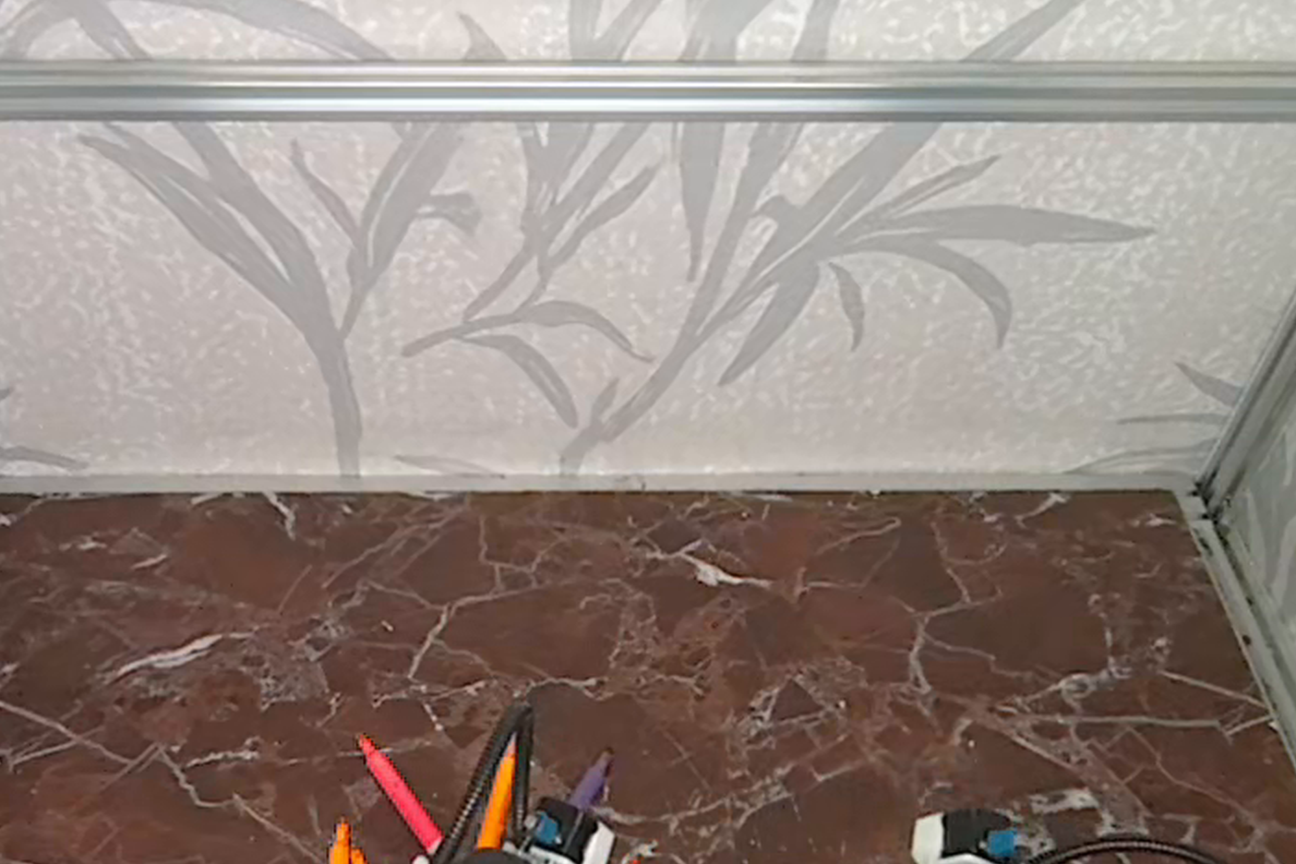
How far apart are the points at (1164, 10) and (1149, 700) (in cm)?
51.6
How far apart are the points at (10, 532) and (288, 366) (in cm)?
29.4
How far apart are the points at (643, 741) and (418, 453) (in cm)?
36.4
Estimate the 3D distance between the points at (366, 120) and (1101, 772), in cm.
74.9
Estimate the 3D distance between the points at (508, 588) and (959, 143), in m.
0.500
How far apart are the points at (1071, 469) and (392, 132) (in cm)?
71.3
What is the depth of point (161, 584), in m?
1.174
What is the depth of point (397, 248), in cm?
109.5
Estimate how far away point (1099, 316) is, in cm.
115.3
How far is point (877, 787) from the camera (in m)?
1.038
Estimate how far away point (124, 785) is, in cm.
104.6
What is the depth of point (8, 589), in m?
1.170
